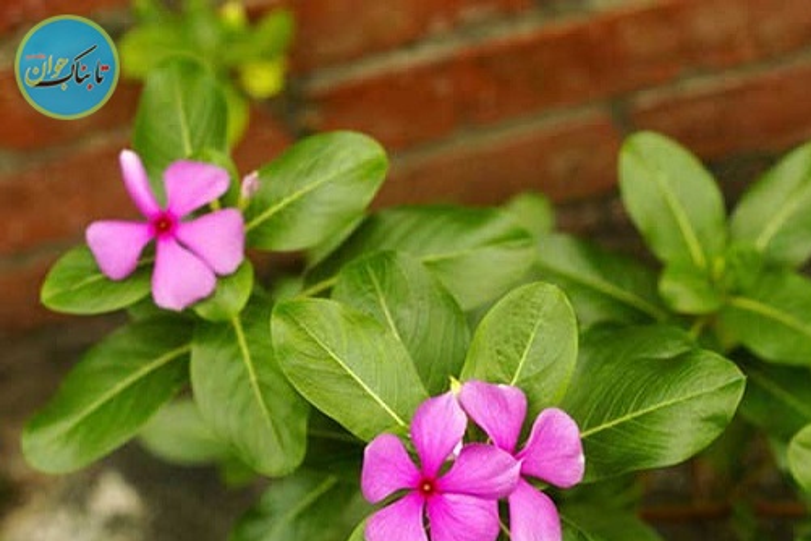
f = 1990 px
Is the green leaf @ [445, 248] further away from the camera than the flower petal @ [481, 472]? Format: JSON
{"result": true}
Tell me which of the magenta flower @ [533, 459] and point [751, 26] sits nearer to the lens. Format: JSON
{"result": "magenta flower @ [533, 459]"}
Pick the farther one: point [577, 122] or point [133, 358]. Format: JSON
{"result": "point [577, 122]"}
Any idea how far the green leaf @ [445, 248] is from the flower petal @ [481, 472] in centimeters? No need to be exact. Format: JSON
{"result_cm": 10}
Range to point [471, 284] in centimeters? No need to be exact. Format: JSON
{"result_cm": 57}
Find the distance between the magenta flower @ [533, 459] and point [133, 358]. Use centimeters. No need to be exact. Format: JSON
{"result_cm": 13}
